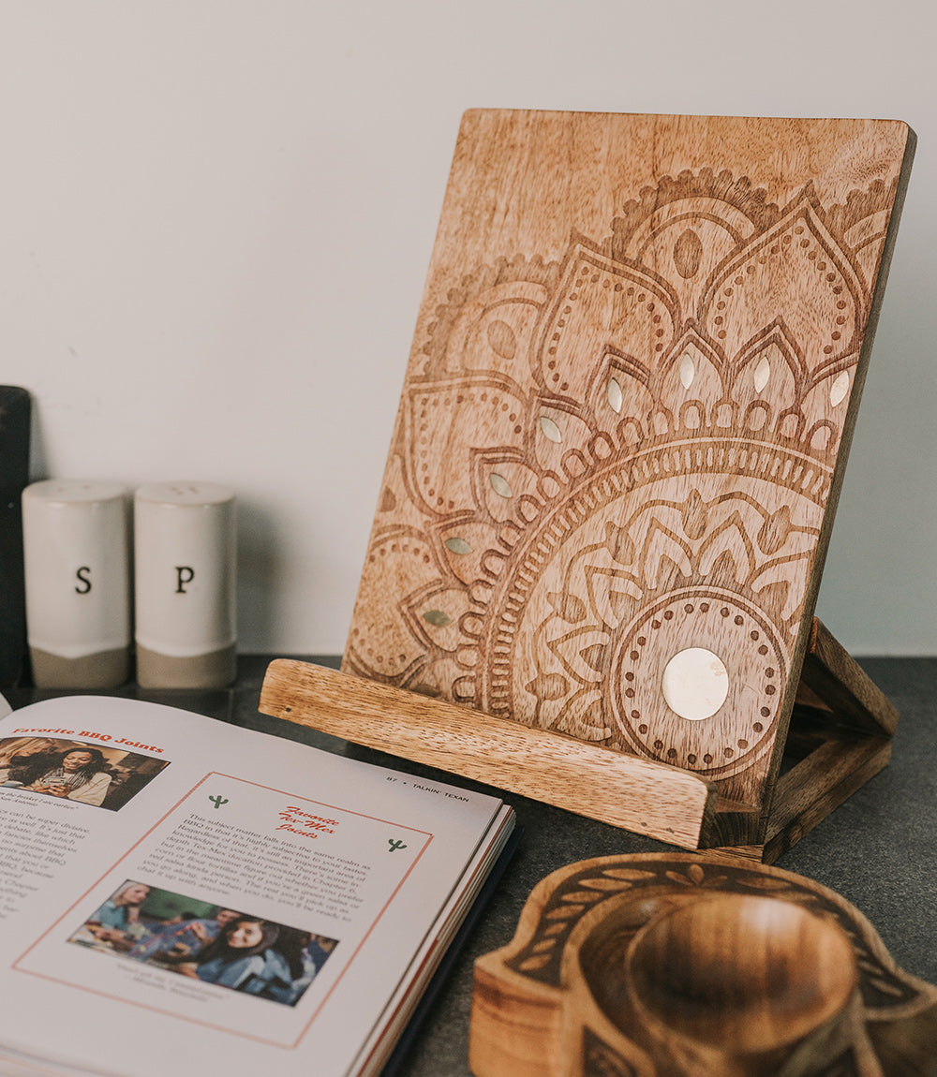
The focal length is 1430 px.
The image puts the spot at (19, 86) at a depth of 28.4 inches.
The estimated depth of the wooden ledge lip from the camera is 23.7 inches.
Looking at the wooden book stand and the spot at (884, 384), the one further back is the spot at (884, 384).
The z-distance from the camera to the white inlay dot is 23.6 inches.
